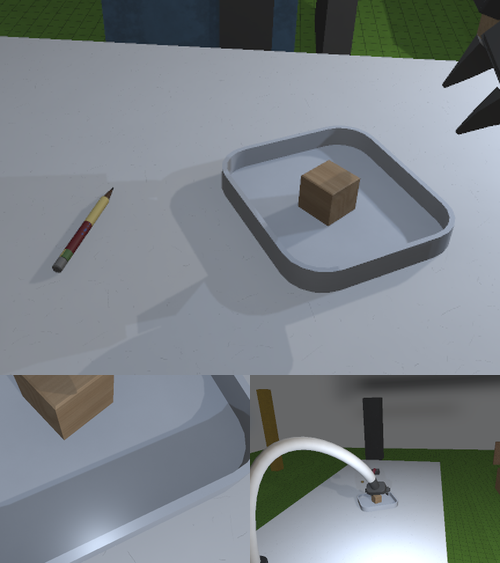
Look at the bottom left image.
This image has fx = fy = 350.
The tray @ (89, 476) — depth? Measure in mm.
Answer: 215 mm.
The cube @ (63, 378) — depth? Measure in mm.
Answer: 189 mm.
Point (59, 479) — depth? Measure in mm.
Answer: 214 mm.
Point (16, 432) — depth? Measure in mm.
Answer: 222 mm.
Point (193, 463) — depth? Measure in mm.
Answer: 221 mm.
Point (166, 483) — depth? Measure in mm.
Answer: 216 mm.
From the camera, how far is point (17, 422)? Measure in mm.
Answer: 224 mm.
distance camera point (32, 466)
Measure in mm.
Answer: 216 mm.
